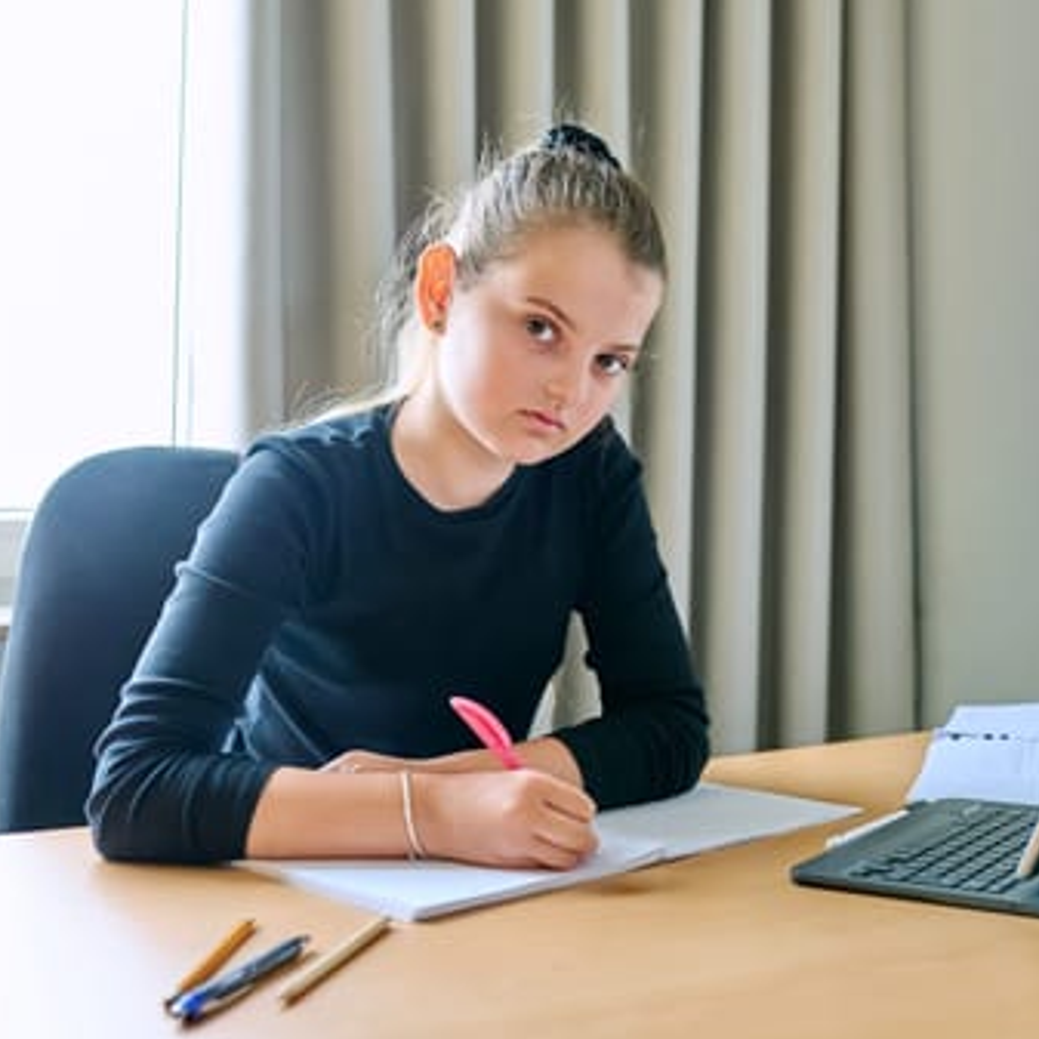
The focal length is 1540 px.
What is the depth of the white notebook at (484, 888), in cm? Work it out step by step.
Endpoints: (328, 896), (848, 807)
True span ≈ 31.8 cm
Apparent span = √((848 - 328)² + (896 - 807)²) = 528 px
Distance from the camera = focal length × true span / apparent span = 1540 × 31.8 / 528 = 92.8 cm
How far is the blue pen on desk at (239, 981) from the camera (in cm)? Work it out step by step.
Endpoints: (173, 1019), (310, 940)
True span ≈ 7.1 cm
Apparent span = √((310 - 173)² + (1019 - 940)²) = 158 px
Distance from the camera = focal length × true span / apparent span = 1540 × 7.1 / 158 = 69.2 cm
